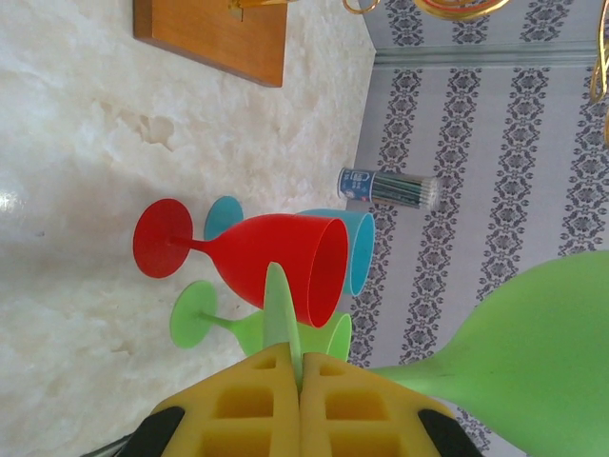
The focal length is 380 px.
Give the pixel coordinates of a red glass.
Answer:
(276, 257)

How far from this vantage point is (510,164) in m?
0.807

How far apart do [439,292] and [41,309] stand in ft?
2.487

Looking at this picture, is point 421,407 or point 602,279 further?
point 602,279

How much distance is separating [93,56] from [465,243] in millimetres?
774

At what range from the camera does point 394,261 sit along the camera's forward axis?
34.37 inches

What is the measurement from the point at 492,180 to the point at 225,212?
2.123 ft

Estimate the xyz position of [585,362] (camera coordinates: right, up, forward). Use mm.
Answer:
(77, -35, 99)

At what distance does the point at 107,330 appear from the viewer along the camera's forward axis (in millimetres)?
306

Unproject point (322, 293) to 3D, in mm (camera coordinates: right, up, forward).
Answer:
(20, -52, 313)

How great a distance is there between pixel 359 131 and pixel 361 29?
0.210 m

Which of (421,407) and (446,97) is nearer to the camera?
(421,407)

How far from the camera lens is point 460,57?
859mm

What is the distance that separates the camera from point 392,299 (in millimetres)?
863

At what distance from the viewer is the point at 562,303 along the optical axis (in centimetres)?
10.4

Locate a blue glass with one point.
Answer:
[360,249]

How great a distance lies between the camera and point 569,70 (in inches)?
30.87

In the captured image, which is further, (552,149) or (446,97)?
(446,97)

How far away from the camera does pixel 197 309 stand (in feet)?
1.347
